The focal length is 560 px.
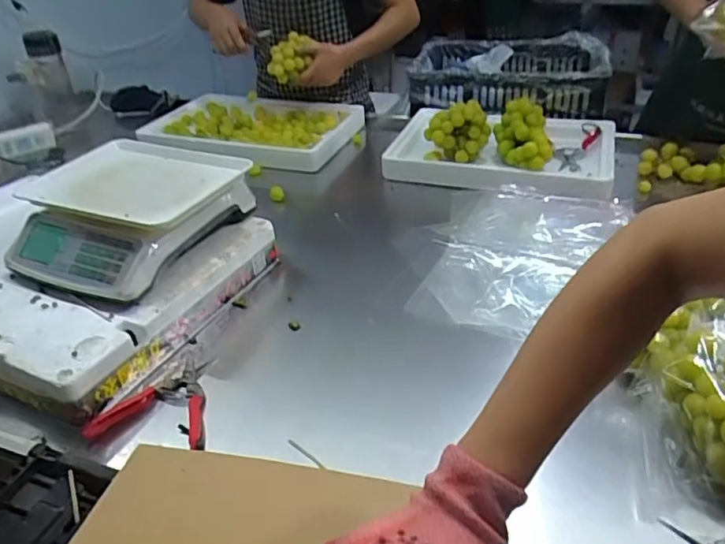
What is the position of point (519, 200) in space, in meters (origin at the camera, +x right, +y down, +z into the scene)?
(0.296, -0.134, 1.043)

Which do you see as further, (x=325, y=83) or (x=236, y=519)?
(x=325, y=83)

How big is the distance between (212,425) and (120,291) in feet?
0.71

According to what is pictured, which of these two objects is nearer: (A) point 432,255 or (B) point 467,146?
(A) point 432,255

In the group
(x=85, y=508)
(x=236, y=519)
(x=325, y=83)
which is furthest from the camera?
(x=325, y=83)

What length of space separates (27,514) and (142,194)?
51.2 cm

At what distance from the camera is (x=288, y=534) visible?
42.4cm

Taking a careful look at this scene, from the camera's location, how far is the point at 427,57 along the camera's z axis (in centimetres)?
162.2

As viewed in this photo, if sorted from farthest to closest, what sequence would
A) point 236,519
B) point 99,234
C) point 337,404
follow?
point 99,234, point 337,404, point 236,519

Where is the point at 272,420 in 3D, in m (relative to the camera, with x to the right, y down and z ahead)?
(-0.104, 0.173, 0.657)

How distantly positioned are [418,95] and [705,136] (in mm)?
684

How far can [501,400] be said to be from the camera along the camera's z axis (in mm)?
317

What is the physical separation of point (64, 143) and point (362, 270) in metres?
1.06

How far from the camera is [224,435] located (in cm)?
63.3

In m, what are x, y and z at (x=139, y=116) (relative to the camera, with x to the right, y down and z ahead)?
(-0.693, -0.484, 1.769)

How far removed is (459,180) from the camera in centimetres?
111.2

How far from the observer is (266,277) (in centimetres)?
90.0

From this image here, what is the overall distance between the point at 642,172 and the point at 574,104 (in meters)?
0.33

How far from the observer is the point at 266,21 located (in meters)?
1.41

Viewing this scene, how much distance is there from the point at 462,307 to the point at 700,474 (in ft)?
1.17

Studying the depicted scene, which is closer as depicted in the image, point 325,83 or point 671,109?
point 671,109

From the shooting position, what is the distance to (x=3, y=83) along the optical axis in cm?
159.0

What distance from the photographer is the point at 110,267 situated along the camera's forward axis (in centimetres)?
73.9
